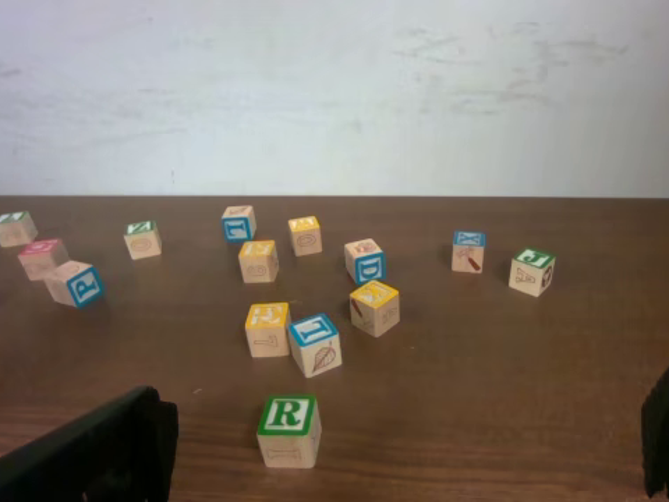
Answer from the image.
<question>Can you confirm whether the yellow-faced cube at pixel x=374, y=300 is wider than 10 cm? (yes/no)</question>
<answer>No</answer>
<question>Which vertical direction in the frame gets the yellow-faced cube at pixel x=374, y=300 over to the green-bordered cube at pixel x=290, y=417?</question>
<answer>Down</answer>
